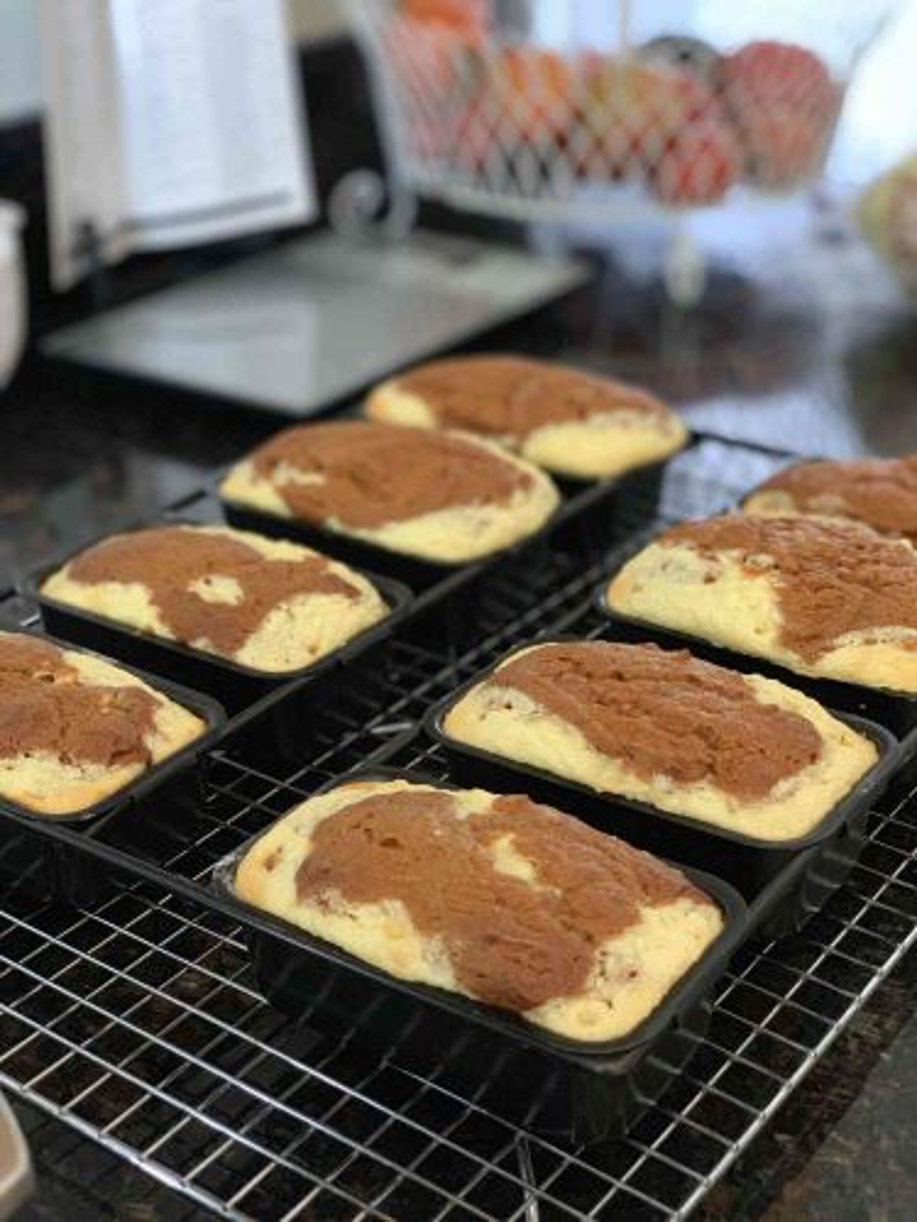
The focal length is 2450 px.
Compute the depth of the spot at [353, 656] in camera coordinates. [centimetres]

Roughly 58.2 centimetres from the viewpoint.

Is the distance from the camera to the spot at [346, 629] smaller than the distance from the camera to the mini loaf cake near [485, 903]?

no

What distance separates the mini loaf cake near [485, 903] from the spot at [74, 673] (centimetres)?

The distance is about 13.1 centimetres.

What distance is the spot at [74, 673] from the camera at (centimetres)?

It's 55.9 centimetres away.

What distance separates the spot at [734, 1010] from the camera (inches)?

19.8 inches or so.

